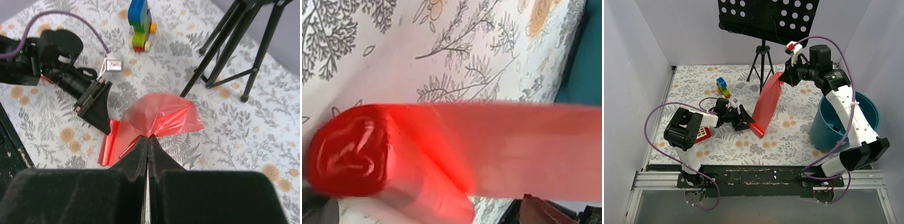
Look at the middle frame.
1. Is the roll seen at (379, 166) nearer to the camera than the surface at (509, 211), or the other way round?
Should be the roll seen at (379, 166).
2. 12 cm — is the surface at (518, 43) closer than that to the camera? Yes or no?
No
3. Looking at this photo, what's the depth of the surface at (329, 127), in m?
It's 0.125 m away.
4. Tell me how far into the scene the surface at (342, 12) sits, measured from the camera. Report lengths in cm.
12.3 cm or so.
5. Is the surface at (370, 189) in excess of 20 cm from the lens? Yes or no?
No
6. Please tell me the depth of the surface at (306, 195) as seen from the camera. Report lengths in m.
Roughly 0.136 m.
